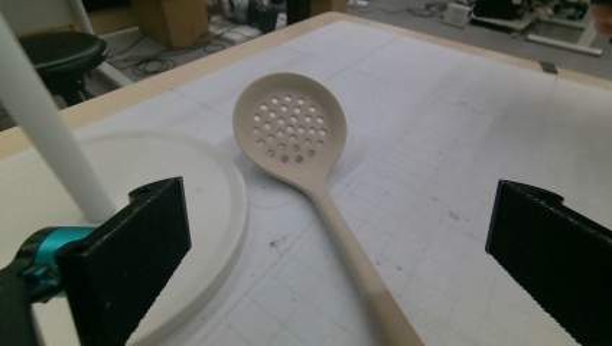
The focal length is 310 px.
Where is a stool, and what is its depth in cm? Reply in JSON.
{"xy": [67, 54], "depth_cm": 91.6}
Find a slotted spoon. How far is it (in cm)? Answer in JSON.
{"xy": [289, 123], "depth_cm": 28.8}
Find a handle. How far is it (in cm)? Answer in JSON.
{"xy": [347, 242], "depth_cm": 21.8}
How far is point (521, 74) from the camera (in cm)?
47.2
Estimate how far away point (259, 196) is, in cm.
25.8
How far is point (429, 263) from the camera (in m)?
0.219
